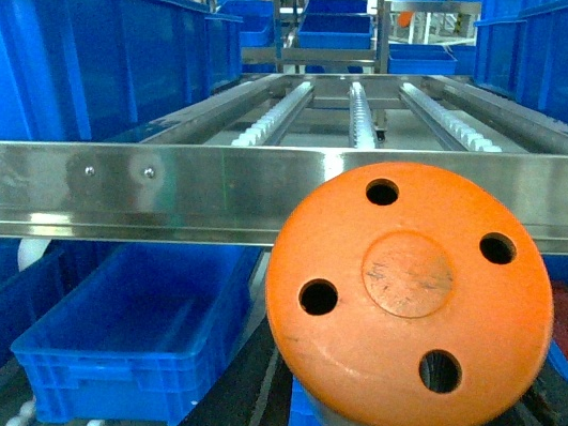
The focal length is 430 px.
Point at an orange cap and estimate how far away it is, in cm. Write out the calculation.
Position in the image: (410, 292)
Edges: (306, 198), (511, 404)
Span in the image = √((511 - 306)² + (404 - 198)²) = 291 px
Physical span ≈ 4.4 cm
Depth = focal length · physical span / span in the image = 430 · 4.4 / 291 = 6.5 cm
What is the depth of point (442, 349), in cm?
6.3
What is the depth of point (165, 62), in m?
0.615
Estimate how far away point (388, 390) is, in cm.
6.2
